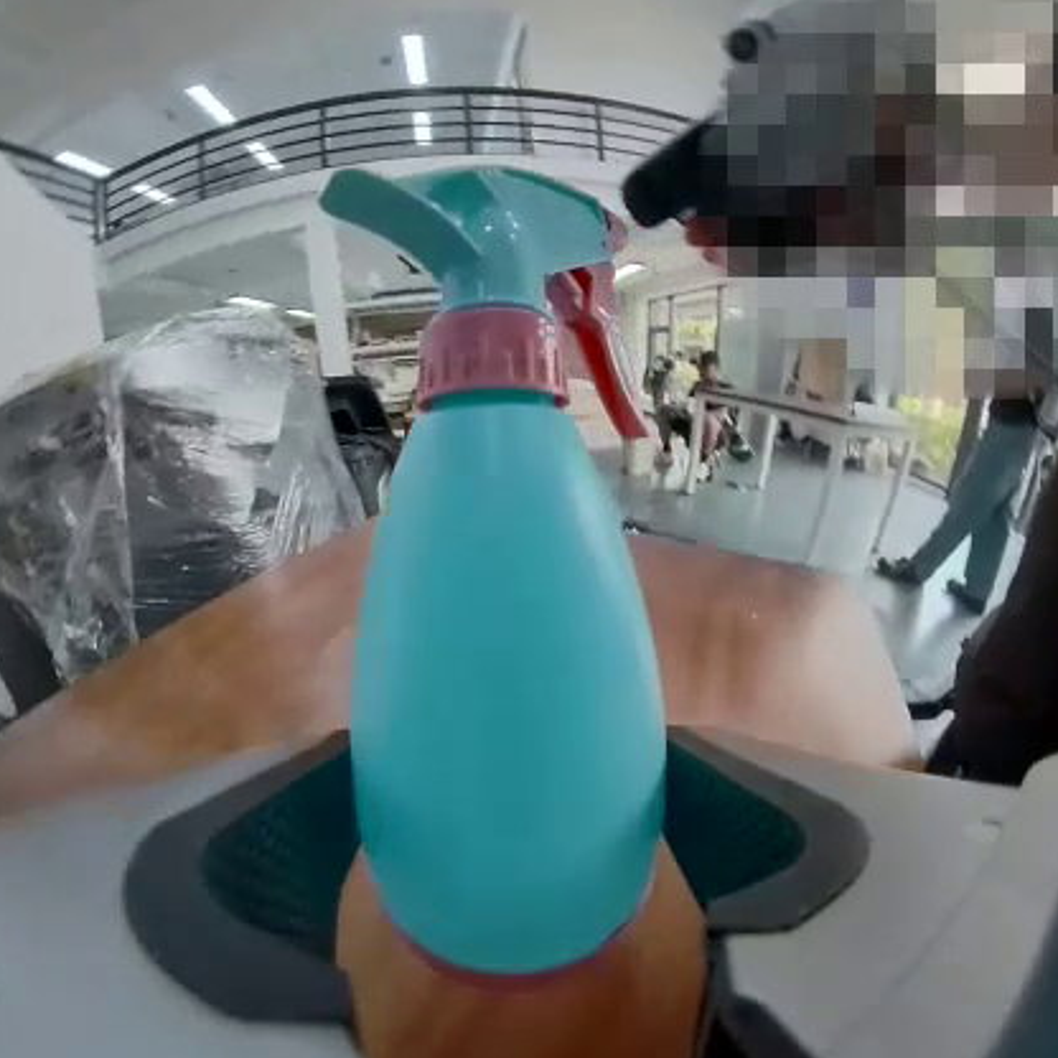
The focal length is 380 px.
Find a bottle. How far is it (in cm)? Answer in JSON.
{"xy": [504, 700], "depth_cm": 5.3}
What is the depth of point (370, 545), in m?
0.442
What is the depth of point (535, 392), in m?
0.061
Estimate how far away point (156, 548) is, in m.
0.392
